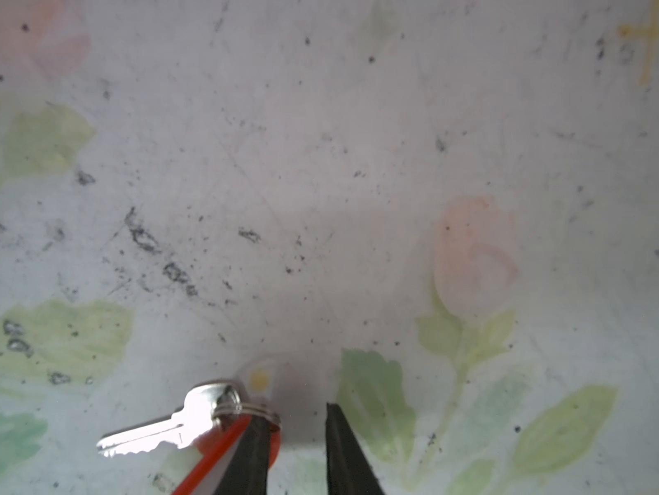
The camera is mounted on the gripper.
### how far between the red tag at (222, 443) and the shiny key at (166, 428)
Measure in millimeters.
21 mm

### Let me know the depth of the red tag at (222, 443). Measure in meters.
0.091 m

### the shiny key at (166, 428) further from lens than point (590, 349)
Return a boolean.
false

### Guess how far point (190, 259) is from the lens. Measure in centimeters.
8.5 cm

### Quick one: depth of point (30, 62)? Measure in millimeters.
70 mm

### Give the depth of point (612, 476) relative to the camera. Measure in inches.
5.4 in

